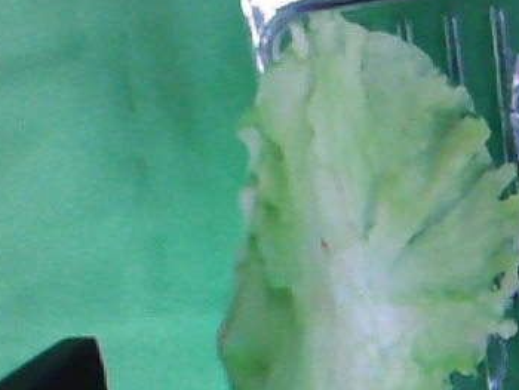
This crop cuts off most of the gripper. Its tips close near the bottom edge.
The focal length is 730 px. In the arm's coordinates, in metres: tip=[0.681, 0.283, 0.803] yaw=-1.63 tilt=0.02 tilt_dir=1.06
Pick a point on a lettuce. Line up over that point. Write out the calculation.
Lettuce: at (369, 316)
Going straight down, the gripper lands at: (367, 259)
Error right in the picture ≈ 0.001 m
Error up in the picture ≈ -0.015 m
Picture right, in the arm's axes = (cos(yaw), sin(yaw)) = (cos(-1.63), sin(-1.63)) = (-0.059, -0.998)
Picture up, in the arm's axes = (-sin(yaw), cos(yaw)) = (0.998, -0.059)
Move = error right × picture right + error up × picture up = 0.001 × (-0.059, -0.998) + (-0.015) × (0.998, -0.059) = (-0.015, 0.000) m
New position = tip + move = (0.681, 0.283) + (-0.015, 0.000) = (0.666, 0.283) m
Length of the move = √((-0.015)² + 0.000²) = 0.015 m
Already lined up (within 0.02 m)? 0.015 < 0.02, so yes
